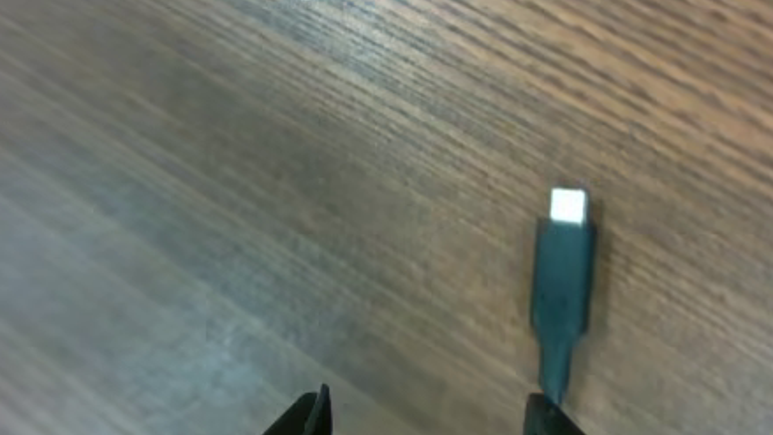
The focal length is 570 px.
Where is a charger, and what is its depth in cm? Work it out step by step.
Position in the image: (562, 277)
Edges: (532, 293), (589, 298)
Span in the image = sqrt((589 - 532)^2 + (298 - 293)^2) = 57 px
True span: about 1.2 cm
Distance = focal length * true span / span in the image = 570 * 1.2 / 57 = 12.0 cm
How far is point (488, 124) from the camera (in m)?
0.12
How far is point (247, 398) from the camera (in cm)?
14.4
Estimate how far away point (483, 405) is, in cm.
12.8
